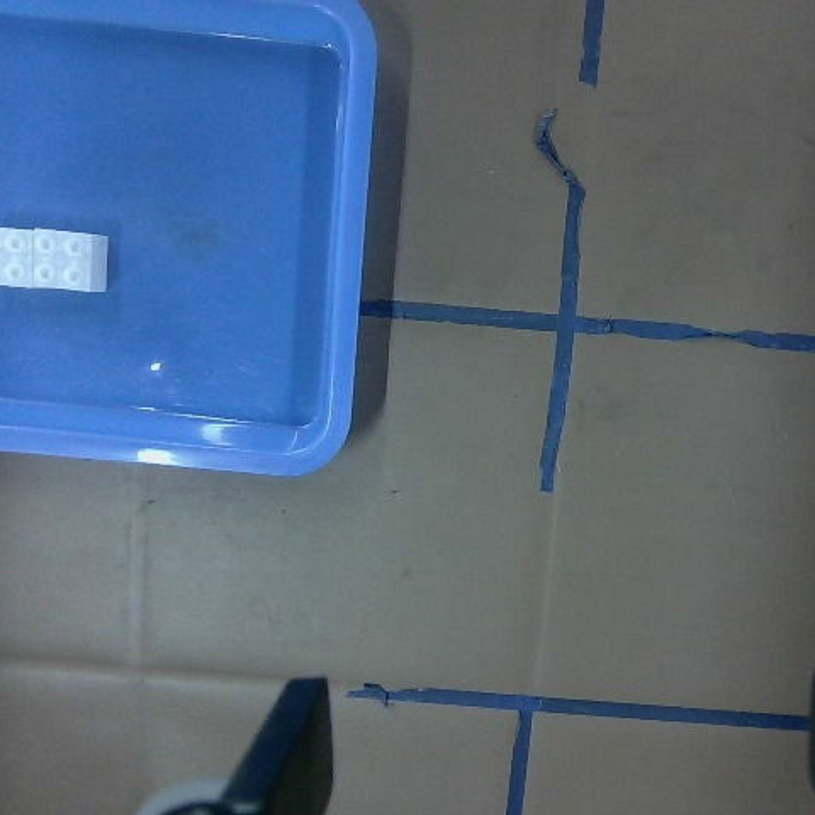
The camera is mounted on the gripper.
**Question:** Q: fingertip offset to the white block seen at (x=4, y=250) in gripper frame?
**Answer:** Move the gripper 0.292 m to the left, 0.113 m up and 0.288 m forward.

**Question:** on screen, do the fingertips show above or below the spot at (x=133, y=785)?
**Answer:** In the image, the fingertips are above the spot at (x=133, y=785).

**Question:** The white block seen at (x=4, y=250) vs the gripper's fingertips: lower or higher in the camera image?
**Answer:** In the camera image, the white block seen at (x=4, y=250) appears higher than the gripper's fingertips.

